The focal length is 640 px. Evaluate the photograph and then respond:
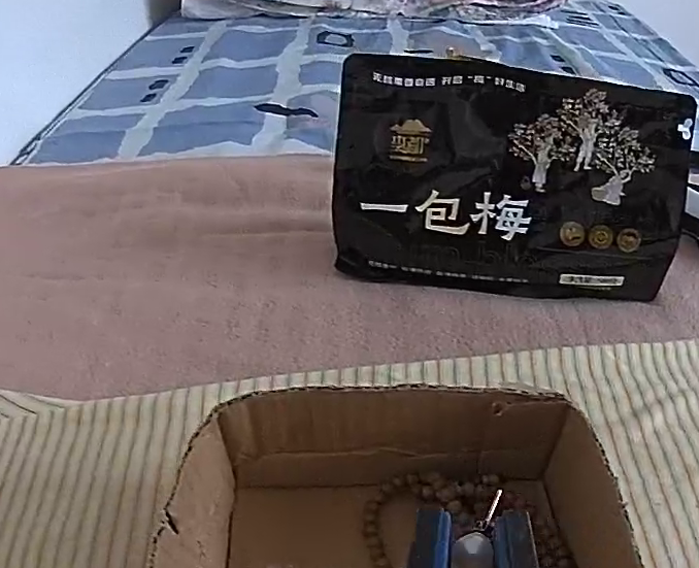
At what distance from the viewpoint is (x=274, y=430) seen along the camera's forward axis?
0.924ft

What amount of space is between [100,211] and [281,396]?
0.323m

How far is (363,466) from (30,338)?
25.0 centimetres

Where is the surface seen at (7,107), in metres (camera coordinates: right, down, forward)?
(-0.402, -0.211, 0.643)

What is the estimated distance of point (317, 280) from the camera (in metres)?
0.440

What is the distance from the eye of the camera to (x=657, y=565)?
0.259m

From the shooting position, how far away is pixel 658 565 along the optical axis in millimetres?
259

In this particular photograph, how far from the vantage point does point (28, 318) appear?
40.8cm

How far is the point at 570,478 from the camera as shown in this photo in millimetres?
262

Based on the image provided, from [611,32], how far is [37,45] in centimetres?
105.0

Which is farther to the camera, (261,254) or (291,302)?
(261,254)

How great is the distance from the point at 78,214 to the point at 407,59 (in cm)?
30.2

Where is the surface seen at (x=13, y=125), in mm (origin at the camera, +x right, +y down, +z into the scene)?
(-403, -195, 665)

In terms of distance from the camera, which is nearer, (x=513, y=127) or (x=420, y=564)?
(x=420, y=564)

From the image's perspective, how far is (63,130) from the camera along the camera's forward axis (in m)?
0.708

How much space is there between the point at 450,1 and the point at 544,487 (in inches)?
39.20

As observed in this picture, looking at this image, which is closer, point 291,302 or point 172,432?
point 172,432

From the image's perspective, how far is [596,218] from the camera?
1.316 feet

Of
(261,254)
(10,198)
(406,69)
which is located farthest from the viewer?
(10,198)

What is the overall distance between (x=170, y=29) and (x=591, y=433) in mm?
1053

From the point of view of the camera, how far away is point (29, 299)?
423mm

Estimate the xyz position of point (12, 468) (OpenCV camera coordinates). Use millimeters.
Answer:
(-190, 93, 306)

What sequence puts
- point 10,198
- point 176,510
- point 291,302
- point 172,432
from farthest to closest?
point 10,198 → point 291,302 → point 172,432 → point 176,510
